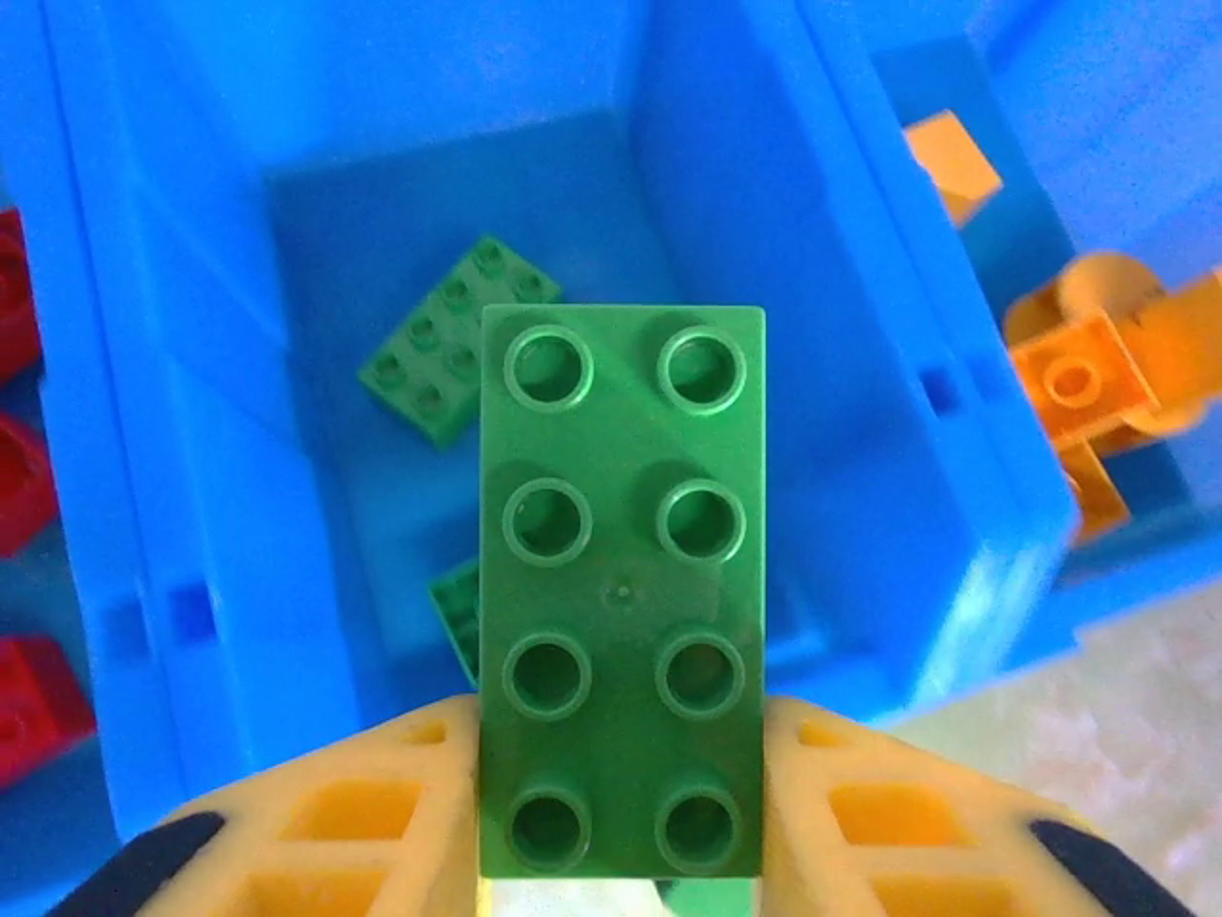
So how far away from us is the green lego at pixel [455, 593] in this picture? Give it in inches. 8.4 in
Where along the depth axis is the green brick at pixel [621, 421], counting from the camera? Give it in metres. 0.082 m
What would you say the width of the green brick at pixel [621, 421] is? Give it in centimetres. 3.0 cm
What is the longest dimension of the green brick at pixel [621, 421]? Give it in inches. 2.4 in
